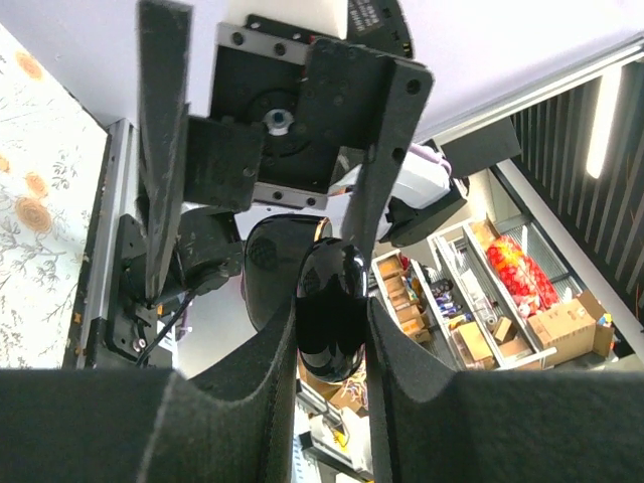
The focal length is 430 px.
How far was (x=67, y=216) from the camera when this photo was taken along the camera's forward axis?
1.580 ft

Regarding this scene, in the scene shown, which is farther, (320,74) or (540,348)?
(540,348)

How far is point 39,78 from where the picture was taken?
0.54m

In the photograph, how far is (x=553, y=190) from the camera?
4.25 m

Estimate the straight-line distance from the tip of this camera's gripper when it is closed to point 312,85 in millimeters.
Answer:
118

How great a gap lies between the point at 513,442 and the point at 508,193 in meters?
5.04

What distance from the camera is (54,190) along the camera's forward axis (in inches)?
18.94

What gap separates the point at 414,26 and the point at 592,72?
40.7 centimetres

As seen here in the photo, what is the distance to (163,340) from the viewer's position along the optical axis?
0.54 metres

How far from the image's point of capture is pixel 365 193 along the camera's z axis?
208 mm

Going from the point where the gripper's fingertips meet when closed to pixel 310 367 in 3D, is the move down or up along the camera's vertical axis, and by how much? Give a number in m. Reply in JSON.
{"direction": "down", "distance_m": 0.018}

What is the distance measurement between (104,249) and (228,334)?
282 mm

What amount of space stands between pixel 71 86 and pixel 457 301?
153.81 inches

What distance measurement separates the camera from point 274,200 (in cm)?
25.4

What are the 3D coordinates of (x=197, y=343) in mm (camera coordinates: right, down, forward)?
(-177, 147, 626)

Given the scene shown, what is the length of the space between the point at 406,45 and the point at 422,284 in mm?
4096

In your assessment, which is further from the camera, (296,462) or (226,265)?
(296,462)

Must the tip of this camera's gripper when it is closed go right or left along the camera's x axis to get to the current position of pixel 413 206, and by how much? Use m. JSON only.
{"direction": "right", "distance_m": 0.108}

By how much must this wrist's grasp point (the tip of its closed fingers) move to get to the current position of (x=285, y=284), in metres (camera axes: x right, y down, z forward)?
(-0.017, -0.005, 0.002)

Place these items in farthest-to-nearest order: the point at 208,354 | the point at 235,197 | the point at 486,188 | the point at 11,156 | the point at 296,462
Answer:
the point at 486,188
the point at 296,462
the point at 208,354
the point at 11,156
the point at 235,197

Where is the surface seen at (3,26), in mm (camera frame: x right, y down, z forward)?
(-387, -262, 543)

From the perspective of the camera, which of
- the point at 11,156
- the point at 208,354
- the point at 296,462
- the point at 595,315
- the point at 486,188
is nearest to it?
the point at 11,156

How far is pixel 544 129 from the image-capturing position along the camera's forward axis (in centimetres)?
400.6

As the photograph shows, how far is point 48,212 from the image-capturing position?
45.7cm

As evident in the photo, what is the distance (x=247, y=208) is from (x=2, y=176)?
313 mm

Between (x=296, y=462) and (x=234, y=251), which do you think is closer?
(x=234, y=251)

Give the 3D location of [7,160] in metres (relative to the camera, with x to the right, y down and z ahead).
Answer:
(-0.307, -0.079, 0.434)
